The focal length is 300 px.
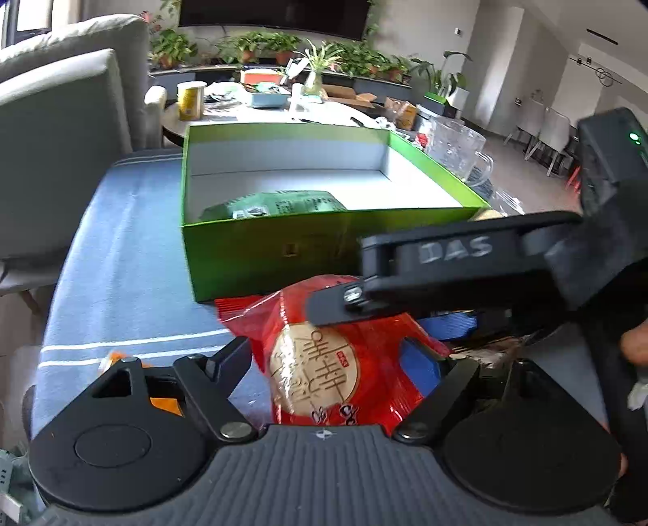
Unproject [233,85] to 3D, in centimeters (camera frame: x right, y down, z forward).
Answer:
(-35.5, -73.7, 100.7)

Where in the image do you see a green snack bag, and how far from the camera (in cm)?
(280, 204), 23.7 cm

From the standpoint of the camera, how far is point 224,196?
0.311m

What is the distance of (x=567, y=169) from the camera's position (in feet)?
11.689

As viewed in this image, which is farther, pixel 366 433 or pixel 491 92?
pixel 491 92

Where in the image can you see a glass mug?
(458, 150)

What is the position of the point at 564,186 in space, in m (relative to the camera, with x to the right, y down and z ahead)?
(3.356, -1.169, 3.094)

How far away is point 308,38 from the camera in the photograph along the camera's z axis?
2040 mm

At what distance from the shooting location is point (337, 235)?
206 millimetres

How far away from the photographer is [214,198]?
305mm

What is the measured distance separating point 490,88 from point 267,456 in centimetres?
482.3

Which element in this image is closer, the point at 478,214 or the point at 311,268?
the point at 311,268

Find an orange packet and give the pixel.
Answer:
(161, 402)

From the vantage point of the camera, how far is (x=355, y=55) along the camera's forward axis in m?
2.178

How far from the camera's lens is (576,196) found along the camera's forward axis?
9.779 feet

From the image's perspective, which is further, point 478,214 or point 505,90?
point 505,90

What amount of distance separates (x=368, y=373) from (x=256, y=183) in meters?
0.278

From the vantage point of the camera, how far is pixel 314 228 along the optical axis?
0.634 ft

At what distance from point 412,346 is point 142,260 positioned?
223 mm

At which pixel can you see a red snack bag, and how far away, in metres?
(324, 364), 0.125 metres

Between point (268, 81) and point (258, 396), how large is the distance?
1.286 meters

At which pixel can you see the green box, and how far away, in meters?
[259, 259], 0.198 meters
